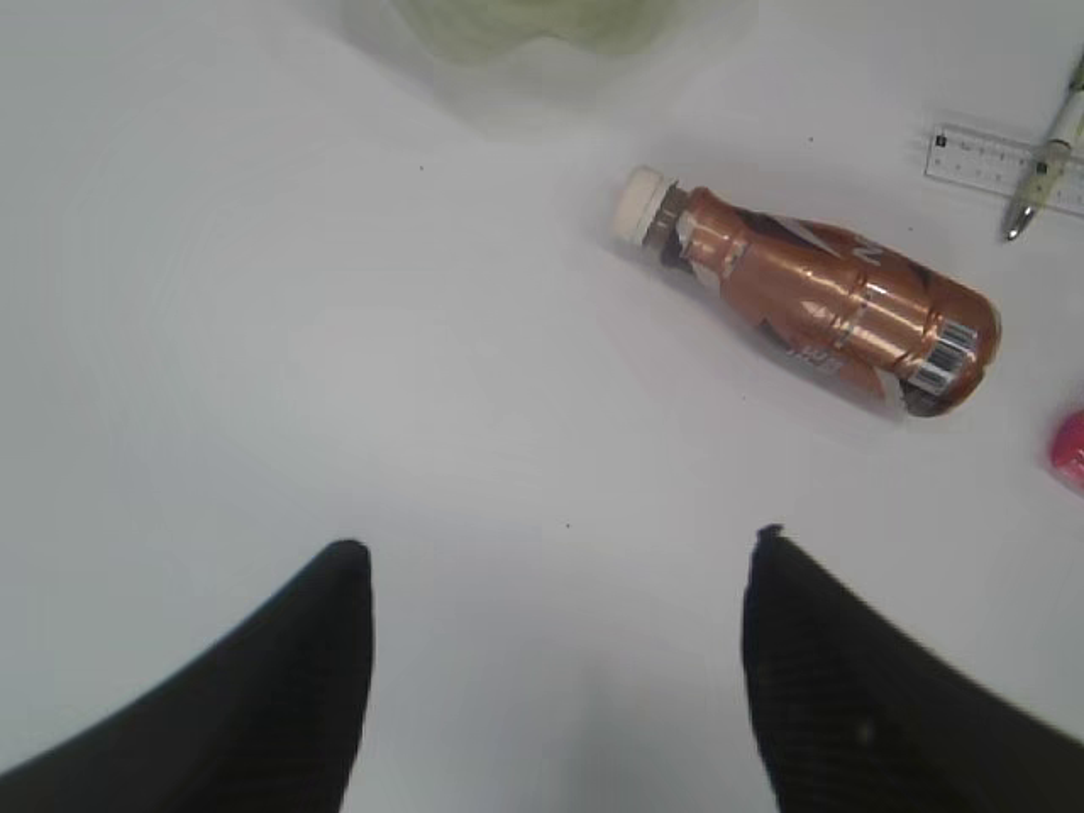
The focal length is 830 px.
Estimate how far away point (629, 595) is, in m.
0.367
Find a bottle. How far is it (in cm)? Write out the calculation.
Pixel: (849, 305)
Edge pixels: (621, 201), (983, 370)
Size in pixels = sqrt((983 - 621)**2 + (370 - 201)**2) = 400 px
Physical size ~ 16.1 cm
Depth = focal length * physical size / size in pixels = 830 * 16.1 / 400 = 33.4 cm
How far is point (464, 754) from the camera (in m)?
0.354
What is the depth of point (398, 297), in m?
0.386
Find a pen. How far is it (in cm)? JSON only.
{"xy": [1067, 131], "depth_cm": 40.1}
